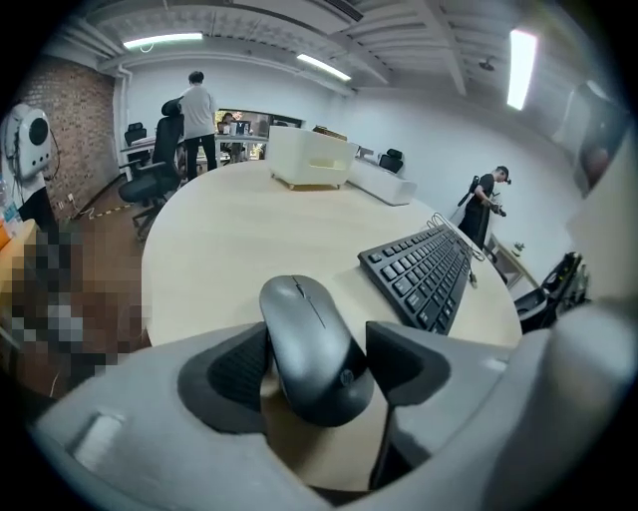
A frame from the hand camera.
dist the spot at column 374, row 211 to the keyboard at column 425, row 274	9.2 inches
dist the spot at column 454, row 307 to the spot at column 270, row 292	8.1 inches
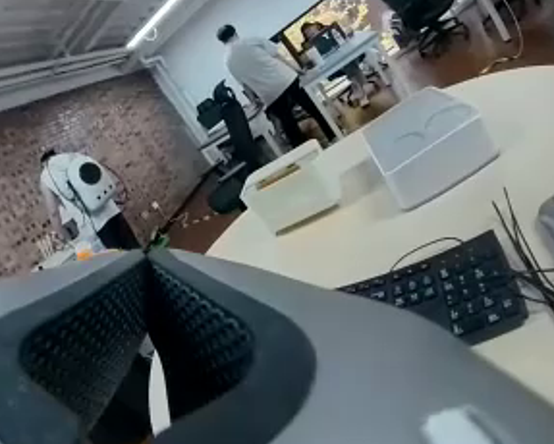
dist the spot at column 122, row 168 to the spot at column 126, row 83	66.3 inches
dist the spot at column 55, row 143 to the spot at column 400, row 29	191.4 inches
